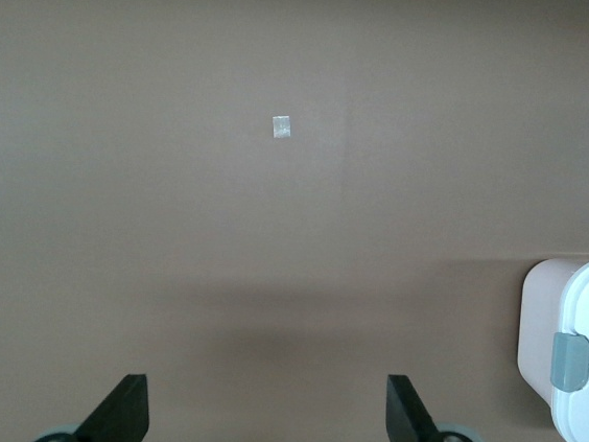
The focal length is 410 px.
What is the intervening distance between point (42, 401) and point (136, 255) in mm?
283

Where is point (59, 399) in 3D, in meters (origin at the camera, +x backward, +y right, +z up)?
(-0.621, -0.369, -0.280)

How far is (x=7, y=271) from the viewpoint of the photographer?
0.605m

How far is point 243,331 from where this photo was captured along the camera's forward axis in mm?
608

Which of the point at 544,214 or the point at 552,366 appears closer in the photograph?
the point at 552,366

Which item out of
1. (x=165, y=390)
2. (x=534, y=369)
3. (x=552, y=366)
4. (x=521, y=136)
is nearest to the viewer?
(x=552, y=366)

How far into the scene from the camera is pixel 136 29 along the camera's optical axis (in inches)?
22.53

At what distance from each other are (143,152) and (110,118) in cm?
6.7

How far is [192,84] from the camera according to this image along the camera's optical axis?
577 millimetres

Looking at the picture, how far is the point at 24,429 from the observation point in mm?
626

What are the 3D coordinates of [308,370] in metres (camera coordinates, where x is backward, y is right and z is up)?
(-0.612, 0.022, -0.228)

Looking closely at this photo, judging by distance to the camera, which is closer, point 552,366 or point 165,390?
point 552,366

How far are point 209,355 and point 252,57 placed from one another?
0.442 m

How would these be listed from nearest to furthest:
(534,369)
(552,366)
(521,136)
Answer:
(552,366), (534,369), (521,136)

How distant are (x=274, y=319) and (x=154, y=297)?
18.4cm

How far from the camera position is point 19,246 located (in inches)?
23.68

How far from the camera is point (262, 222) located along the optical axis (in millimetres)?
593

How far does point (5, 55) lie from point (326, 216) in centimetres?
51.3

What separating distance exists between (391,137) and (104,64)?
1.379 feet

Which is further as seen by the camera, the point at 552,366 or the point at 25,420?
the point at 25,420

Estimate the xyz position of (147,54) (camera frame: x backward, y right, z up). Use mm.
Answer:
(-575, -208, 235)

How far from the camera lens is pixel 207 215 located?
59.3 cm

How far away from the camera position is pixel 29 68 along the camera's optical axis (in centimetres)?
57.9
